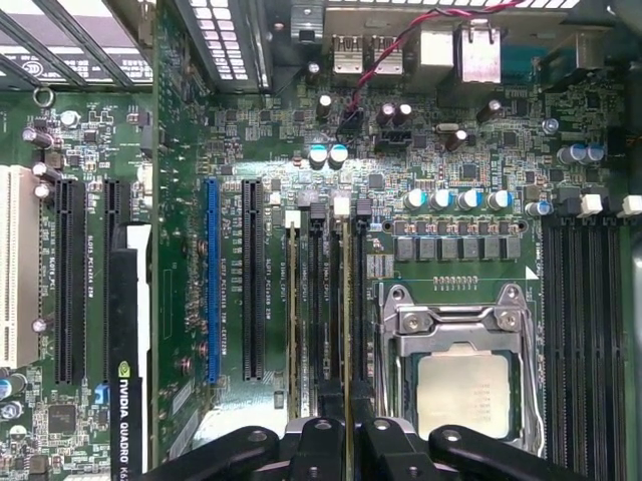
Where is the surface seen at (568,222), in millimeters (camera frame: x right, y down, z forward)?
(114, -10, 181)

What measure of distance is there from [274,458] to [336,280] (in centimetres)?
9.2

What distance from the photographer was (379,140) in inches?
7.09

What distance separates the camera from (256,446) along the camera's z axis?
3.96 inches

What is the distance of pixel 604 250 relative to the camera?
0.192 meters

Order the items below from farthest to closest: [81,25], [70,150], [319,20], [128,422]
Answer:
[70,150] → [319,20] → [81,25] → [128,422]

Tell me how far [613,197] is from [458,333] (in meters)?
0.093

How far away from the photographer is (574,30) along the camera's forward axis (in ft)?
0.559

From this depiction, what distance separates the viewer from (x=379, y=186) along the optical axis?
0.188 metres

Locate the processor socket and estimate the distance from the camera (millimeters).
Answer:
(461, 385), 182 millimeters

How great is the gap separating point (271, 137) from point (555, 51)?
0.138 metres

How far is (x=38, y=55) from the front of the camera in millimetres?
153

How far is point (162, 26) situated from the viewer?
0.387 feet

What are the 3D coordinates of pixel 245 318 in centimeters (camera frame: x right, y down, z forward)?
(-3.4, 3.3, 18.0)

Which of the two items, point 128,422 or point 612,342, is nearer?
point 128,422

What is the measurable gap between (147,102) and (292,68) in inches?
2.74

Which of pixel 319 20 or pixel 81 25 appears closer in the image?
pixel 81 25

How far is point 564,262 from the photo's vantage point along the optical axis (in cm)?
19.1
